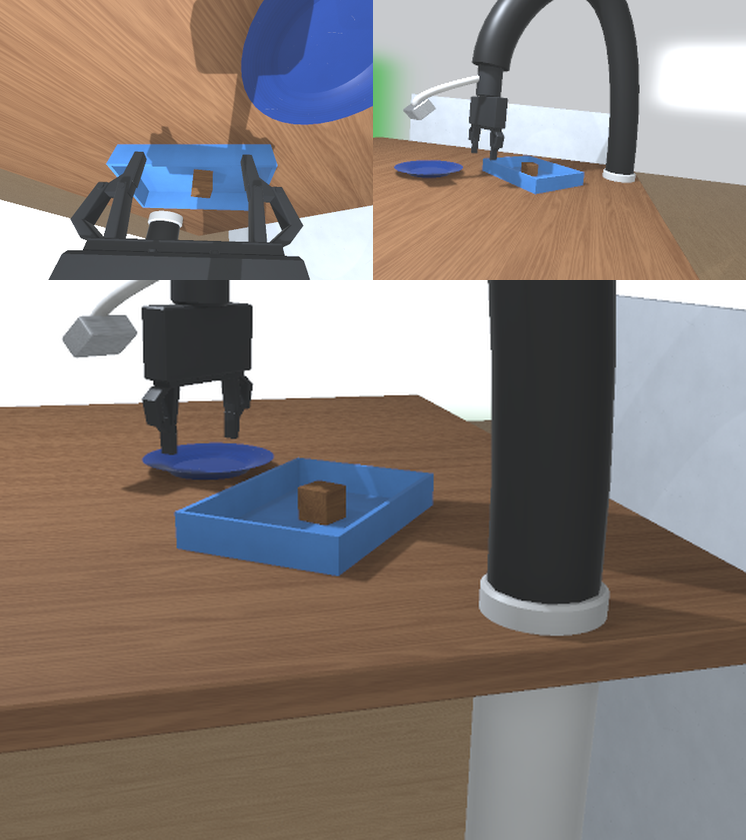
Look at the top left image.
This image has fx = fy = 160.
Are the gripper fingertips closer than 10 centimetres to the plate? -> No
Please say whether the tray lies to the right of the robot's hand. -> No
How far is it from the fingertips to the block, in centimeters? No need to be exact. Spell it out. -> Twelve centimetres
